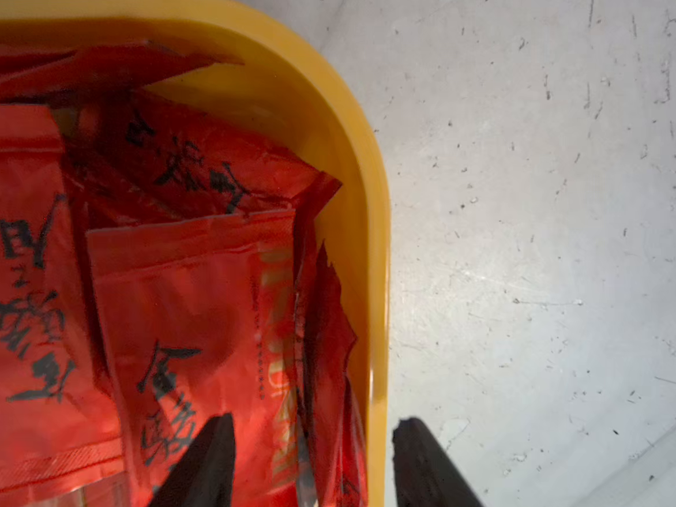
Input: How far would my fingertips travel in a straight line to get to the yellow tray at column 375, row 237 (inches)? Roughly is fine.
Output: 2 inches
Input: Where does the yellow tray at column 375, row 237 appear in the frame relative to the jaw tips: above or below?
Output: above
